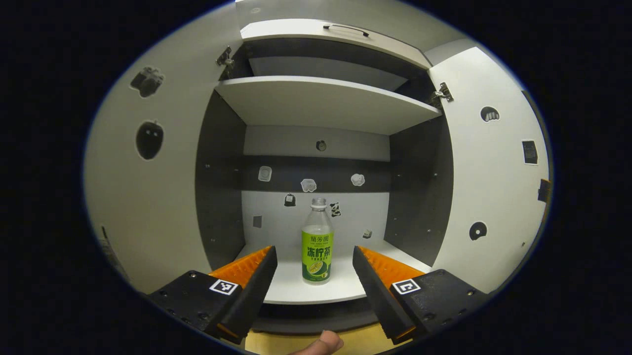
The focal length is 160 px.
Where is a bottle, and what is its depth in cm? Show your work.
Pixel: (317, 246)
Endpoints: (301, 240), (333, 240)
Size in pixels = 333 - 301 = 32 px
Actual size ≈ 5.6 cm
Distance = focal length · actual size / size in pixels = 160 · 5.6 / 32 = 28.0 cm
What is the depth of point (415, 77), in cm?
29.0
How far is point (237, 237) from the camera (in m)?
0.369
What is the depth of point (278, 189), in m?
0.446
